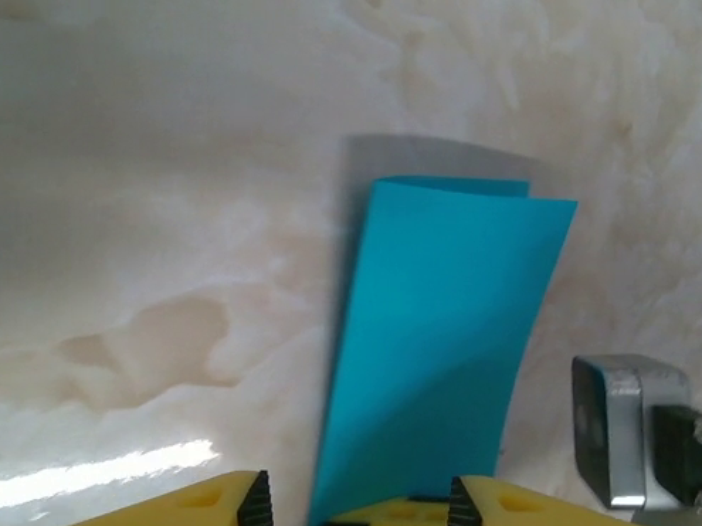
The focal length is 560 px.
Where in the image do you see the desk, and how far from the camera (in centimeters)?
[126, 165], 12.4 centimeters

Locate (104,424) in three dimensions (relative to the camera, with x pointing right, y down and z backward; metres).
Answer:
(-0.059, 0.039, -0.131)

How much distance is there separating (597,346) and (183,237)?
0.22 meters

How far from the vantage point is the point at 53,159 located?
11.5cm

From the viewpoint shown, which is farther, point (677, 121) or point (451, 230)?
point (677, 121)

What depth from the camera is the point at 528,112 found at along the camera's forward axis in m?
0.21

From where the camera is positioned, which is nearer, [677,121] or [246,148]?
[246,148]

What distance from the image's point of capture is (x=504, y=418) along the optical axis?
0.22 m

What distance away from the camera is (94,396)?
12.9 cm

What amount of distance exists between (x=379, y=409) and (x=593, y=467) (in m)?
0.07

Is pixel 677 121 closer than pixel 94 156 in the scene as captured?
No

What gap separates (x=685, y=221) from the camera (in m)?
0.31

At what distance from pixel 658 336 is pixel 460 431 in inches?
7.26

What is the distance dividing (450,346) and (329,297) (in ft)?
0.17

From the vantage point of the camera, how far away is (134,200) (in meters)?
0.13

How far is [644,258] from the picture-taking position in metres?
0.29

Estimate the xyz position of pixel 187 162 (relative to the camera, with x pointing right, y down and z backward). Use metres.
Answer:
(-0.038, -0.023, -0.132)

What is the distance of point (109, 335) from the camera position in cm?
12.8
